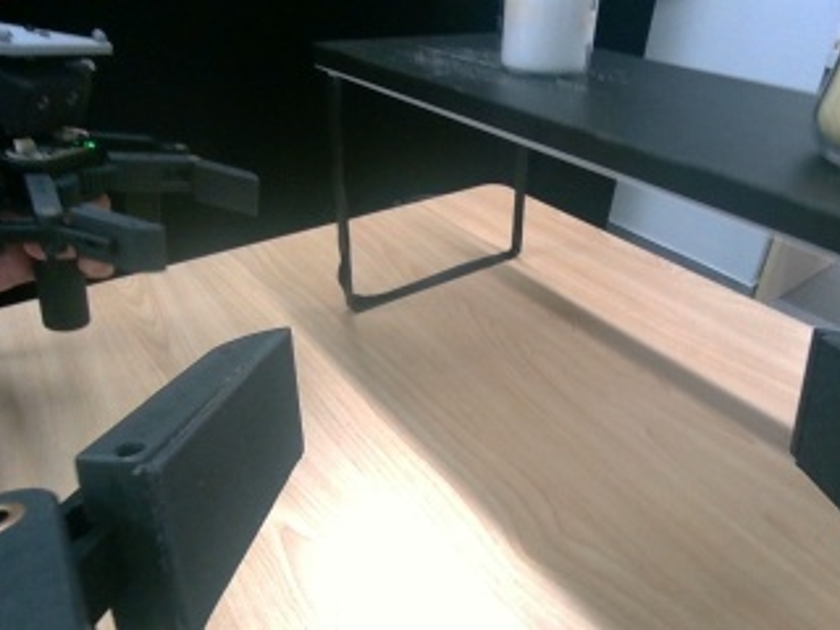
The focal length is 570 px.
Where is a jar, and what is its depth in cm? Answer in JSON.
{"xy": [547, 35], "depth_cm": 41.9}
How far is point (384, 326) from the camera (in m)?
0.587
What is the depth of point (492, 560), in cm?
36.5
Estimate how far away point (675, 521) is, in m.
0.398
